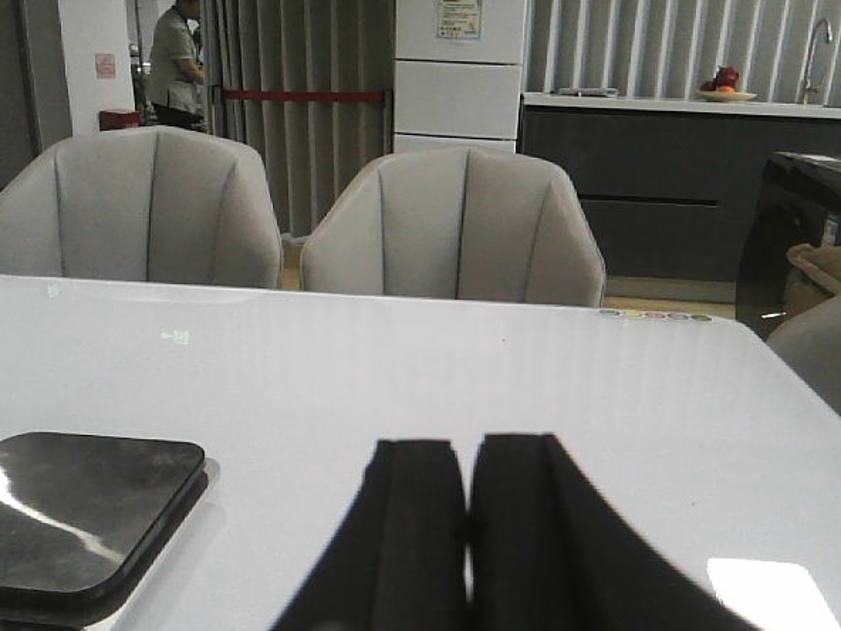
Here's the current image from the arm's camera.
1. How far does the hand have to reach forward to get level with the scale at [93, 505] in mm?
229
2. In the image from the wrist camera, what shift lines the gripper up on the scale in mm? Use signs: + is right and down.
[-204, 176]
